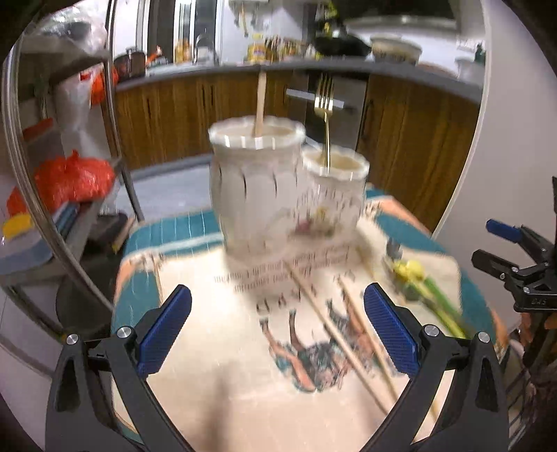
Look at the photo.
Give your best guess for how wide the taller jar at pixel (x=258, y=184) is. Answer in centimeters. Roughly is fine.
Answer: 8 centimeters
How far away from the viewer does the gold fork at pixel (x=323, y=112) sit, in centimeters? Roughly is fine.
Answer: 24 centimeters
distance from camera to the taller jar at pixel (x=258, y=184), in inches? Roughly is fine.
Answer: 6 inches
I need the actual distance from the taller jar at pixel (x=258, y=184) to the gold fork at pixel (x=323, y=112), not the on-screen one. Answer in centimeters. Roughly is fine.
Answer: 16 centimeters
